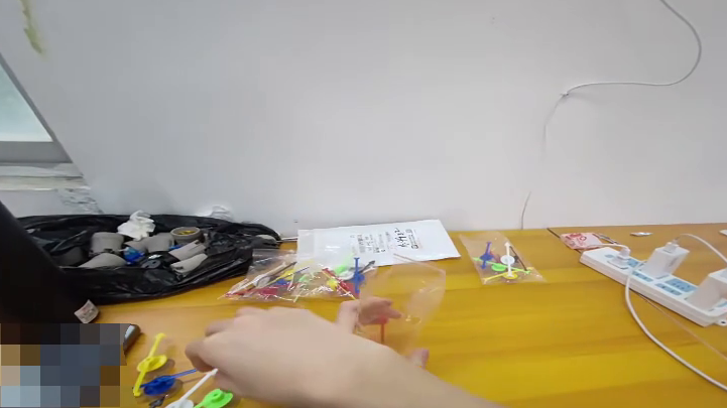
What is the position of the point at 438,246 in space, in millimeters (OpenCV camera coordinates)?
(139, 104, 562)

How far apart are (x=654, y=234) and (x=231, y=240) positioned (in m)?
0.865

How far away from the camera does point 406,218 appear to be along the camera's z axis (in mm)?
670

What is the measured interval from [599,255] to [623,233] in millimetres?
243

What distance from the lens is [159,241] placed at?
1.973 feet

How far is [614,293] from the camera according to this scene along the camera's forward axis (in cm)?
38.2

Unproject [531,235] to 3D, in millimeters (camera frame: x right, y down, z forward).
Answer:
(355, 85, 617)

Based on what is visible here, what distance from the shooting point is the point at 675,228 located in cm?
61.1

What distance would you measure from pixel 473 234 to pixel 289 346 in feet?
1.472

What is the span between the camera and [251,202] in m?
0.658

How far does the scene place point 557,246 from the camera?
559 millimetres

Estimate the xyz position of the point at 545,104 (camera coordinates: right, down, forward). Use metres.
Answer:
(0.315, -0.228, 0.538)

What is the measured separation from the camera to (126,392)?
30.4 centimetres

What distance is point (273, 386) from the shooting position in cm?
17.8

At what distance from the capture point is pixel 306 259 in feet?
1.747
